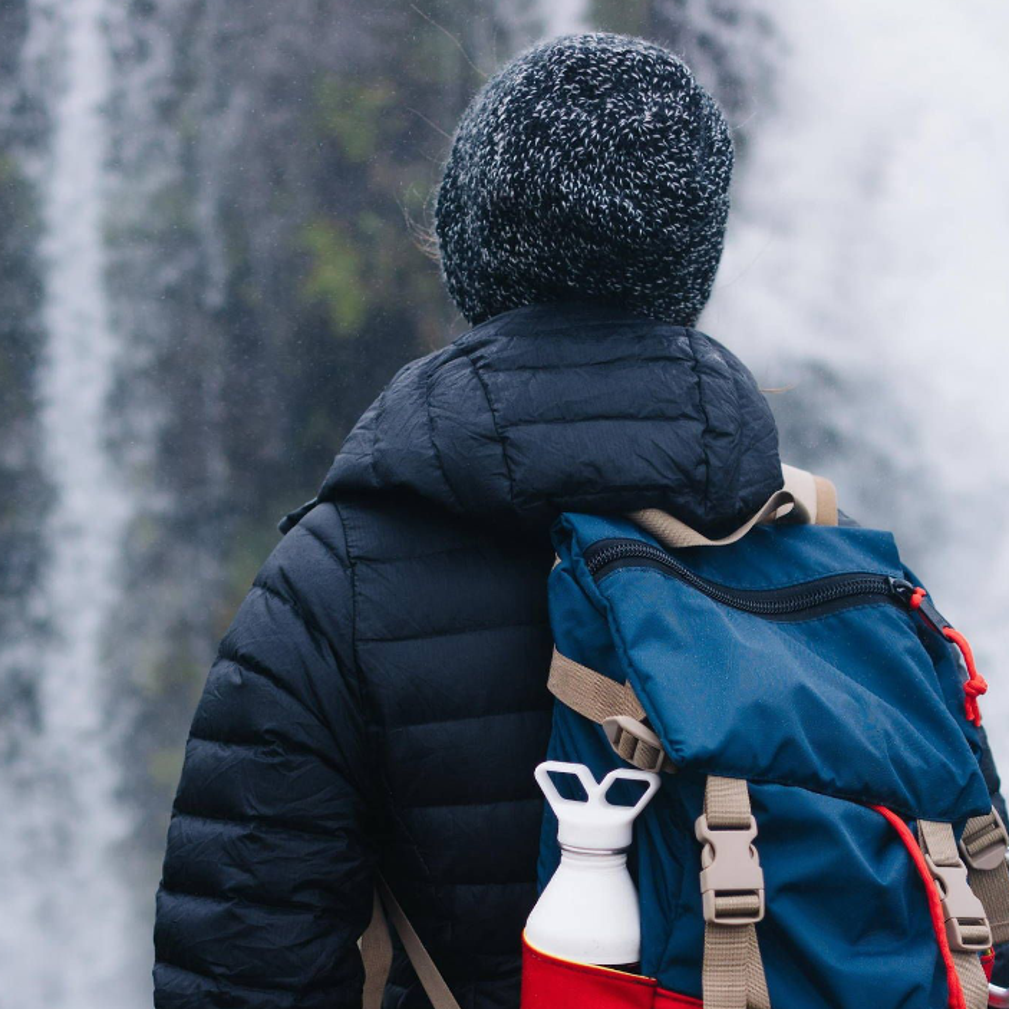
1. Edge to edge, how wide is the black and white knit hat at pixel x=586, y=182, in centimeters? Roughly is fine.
Best guess: 19 centimeters.
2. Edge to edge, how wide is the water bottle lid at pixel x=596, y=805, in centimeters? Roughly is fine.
Best guess: 5 centimeters.
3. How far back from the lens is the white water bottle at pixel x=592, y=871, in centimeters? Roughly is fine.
Roughly 122 centimeters.
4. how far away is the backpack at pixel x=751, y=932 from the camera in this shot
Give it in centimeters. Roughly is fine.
119 centimeters, roughly.
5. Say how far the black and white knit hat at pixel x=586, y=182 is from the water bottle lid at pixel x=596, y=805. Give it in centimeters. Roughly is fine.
They're about 39 centimeters apart.
